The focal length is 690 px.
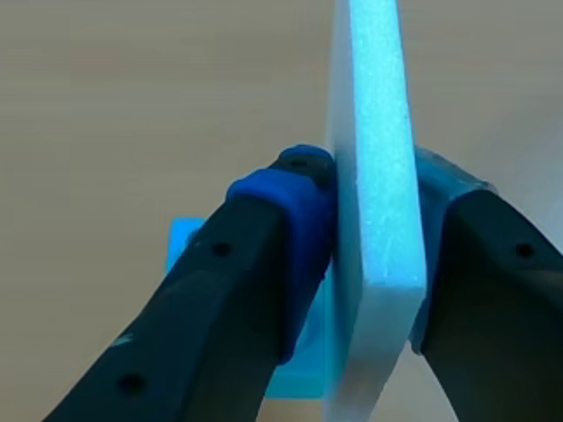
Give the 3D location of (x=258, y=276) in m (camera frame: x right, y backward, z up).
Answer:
(-0.003, -0.093, -0.009)

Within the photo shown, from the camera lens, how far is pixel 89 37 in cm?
24.7

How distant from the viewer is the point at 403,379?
0.178 meters

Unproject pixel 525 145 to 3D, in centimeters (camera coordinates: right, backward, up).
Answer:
(7.5, -20.9, 2.0)

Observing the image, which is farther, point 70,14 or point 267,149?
point 70,14

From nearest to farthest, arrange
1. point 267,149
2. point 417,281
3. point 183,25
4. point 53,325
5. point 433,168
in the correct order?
1. point 417,281
2. point 433,168
3. point 53,325
4. point 267,149
5. point 183,25

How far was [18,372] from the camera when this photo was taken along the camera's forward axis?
18.8cm

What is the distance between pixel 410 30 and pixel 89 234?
127 millimetres

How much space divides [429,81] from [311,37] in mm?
45

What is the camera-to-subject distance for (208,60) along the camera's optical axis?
0.237 metres

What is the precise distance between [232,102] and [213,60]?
0.067 ft

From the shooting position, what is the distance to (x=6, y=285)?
20.1cm

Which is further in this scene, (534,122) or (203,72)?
(203,72)

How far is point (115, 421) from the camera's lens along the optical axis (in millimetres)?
66

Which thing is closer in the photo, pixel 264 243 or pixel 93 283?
pixel 264 243

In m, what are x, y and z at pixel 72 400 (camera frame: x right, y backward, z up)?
(-0.020, -0.069, -0.018)

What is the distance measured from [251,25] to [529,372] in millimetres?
186

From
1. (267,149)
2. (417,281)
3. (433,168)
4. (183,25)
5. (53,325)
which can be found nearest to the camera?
(417,281)

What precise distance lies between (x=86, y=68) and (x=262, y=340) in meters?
0.168

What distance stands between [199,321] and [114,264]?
12.9cm

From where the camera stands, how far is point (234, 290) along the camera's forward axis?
0.085m

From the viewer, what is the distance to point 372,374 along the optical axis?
101 millimetres

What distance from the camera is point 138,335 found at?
0.077 meters
